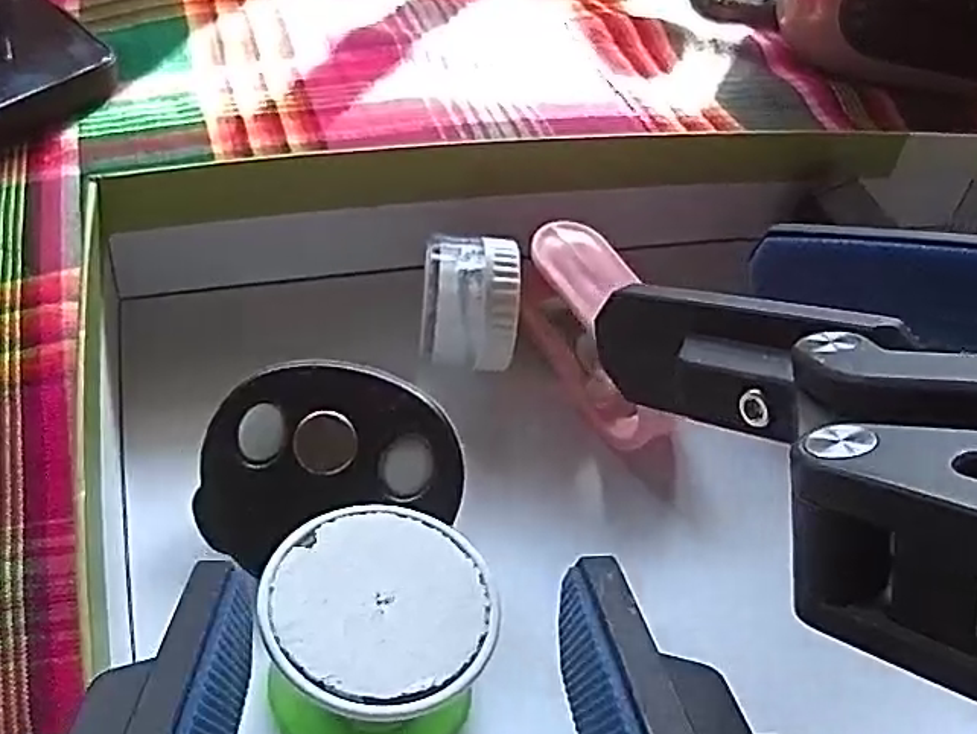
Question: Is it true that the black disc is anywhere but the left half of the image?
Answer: no

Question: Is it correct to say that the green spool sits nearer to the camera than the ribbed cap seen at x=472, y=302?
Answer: yes

